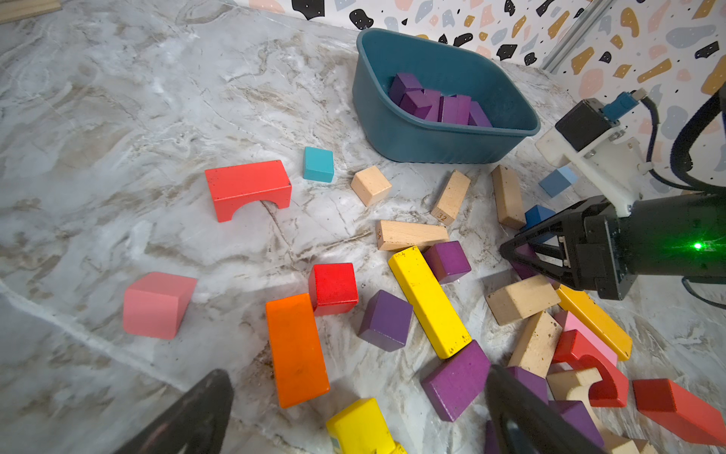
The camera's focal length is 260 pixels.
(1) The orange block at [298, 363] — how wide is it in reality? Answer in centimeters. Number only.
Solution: 3
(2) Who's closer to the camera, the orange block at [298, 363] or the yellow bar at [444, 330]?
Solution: orange block
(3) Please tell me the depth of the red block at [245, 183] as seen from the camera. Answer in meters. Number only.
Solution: 0.19
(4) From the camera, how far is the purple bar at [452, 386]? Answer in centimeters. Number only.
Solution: 19
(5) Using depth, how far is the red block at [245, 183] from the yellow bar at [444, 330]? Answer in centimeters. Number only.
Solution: 19
